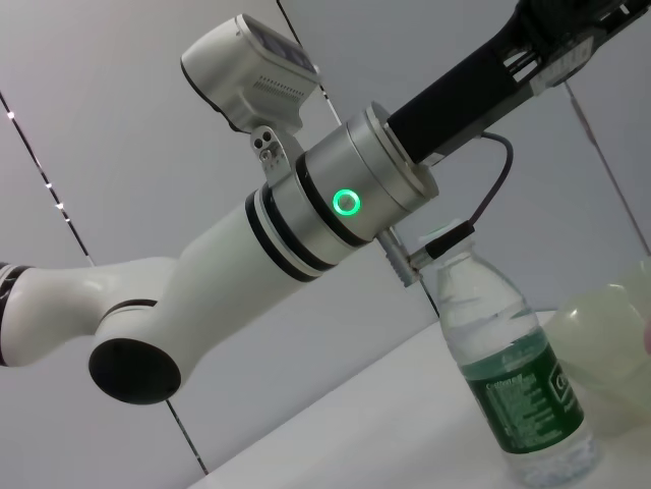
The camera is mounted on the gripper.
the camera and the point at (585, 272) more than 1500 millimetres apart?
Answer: No
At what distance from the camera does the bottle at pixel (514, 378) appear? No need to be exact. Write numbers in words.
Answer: Three hundred eighty-three millimetres
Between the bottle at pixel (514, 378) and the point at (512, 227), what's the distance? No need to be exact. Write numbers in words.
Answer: Three hundred sixty-eight millimetres
